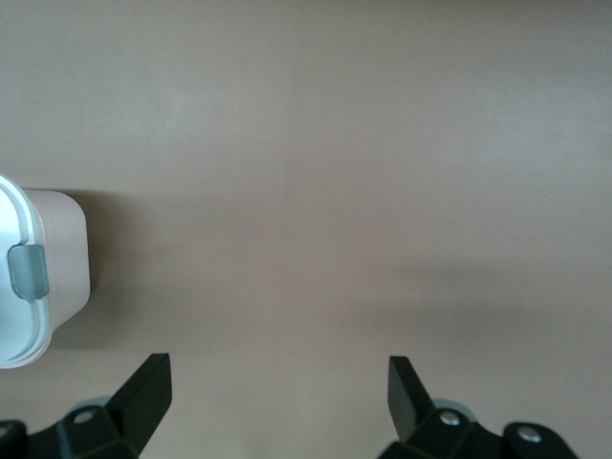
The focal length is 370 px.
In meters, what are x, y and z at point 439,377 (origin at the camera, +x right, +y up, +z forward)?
(0.218, -0.244, 0.613)

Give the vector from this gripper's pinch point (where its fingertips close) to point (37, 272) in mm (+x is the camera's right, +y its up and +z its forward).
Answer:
(-304, 12, 262)

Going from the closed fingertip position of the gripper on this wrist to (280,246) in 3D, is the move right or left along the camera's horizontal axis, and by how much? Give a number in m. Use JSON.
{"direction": "left", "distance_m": 0.032}

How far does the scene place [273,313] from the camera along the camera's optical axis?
59.7 centimetres

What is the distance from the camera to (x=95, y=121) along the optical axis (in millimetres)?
549

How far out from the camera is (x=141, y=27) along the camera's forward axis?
1.726 ft

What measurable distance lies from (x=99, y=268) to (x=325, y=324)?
1.222 ft

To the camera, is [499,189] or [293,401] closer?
[499,189]

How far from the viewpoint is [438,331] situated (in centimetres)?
60.0

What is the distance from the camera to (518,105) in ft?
1.772

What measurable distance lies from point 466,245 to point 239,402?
45.4 centimetres

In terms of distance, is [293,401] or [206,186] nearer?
[206,186]

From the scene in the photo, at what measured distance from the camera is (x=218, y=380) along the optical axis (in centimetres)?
61.8

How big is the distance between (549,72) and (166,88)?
0.558 m

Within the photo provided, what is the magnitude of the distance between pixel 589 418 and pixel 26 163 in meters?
1.002

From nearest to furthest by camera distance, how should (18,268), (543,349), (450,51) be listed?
(18,268) < (450,51) < (543,349)

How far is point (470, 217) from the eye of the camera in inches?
22.37

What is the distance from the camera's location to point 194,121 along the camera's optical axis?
0.548 m

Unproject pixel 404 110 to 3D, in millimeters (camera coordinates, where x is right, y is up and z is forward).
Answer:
(141, 177, 543)

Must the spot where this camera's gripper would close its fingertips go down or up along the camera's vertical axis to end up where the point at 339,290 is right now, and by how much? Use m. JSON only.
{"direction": "down", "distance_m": 0.034}

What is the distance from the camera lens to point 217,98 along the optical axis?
542mm

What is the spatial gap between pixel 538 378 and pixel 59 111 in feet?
2.851

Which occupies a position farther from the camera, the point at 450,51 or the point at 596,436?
the point at 596,436

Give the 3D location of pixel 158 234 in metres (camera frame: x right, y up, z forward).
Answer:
(-0.235, -0.006, 0.577)

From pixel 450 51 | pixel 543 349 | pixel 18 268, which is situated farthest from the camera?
pixel 543 349

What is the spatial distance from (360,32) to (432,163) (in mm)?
218

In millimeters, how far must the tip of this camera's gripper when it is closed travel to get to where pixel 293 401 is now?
514
